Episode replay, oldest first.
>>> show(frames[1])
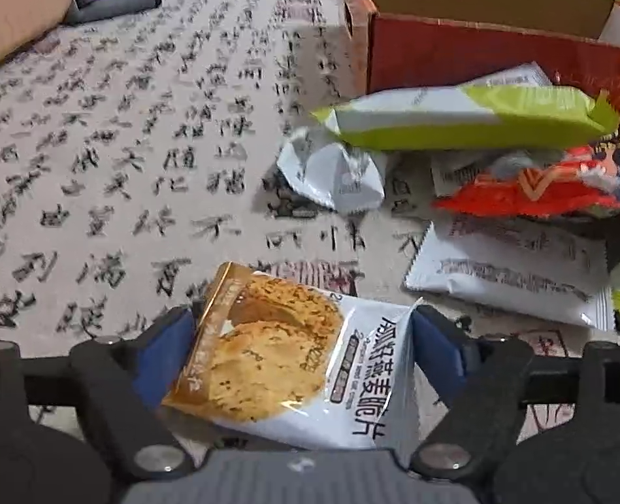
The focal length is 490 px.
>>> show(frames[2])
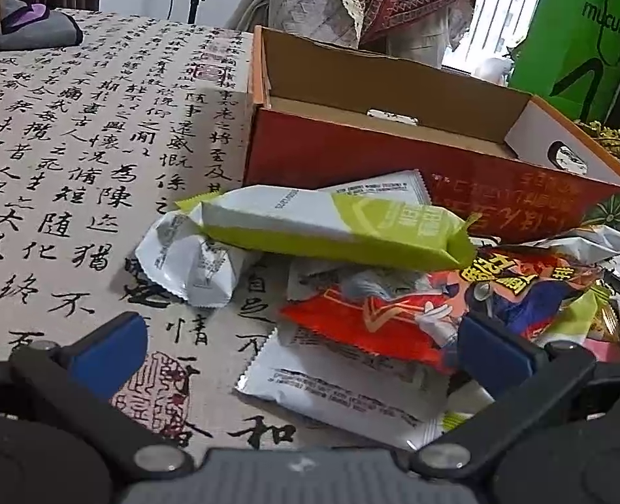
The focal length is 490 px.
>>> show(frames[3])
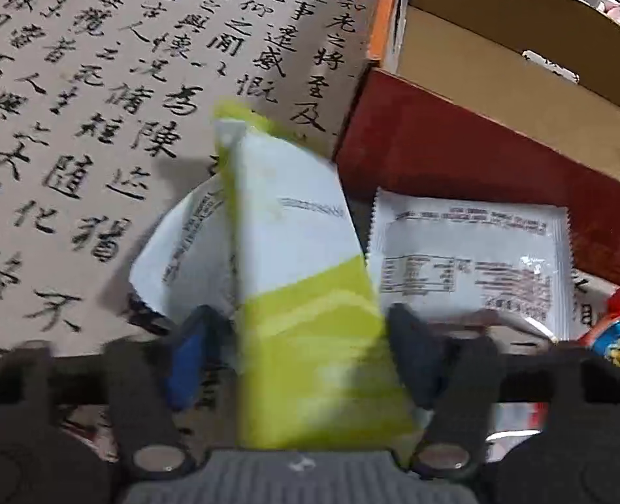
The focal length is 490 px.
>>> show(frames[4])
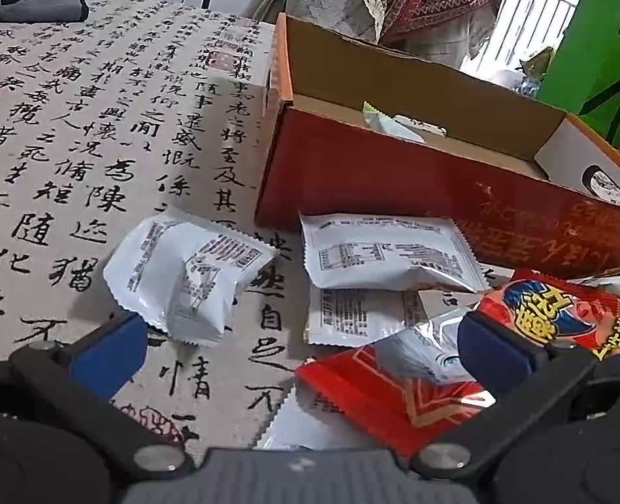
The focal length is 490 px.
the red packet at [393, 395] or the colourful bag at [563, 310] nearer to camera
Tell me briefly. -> That's the red packet.
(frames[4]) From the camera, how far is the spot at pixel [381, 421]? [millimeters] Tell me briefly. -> Its depth is about 152 mm.
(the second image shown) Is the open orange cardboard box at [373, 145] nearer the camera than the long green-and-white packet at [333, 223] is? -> Nope
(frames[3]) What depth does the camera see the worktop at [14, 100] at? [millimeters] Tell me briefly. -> I'd say 202 mm.
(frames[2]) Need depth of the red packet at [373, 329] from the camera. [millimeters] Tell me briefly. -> 193 mm.
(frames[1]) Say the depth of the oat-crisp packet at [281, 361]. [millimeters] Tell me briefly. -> The camera is 138 mm from the oat-crisp packet at [281, 361].
